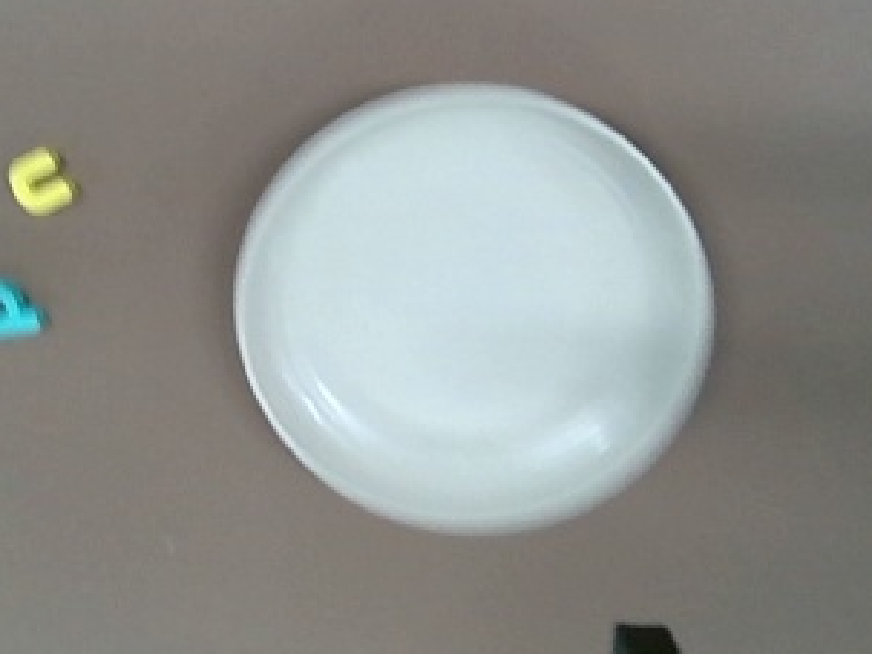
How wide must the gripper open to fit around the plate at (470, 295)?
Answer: Probably around 20.0 cm.
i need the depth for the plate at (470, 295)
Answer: Roughly 48.4 cm from the viewpoint.
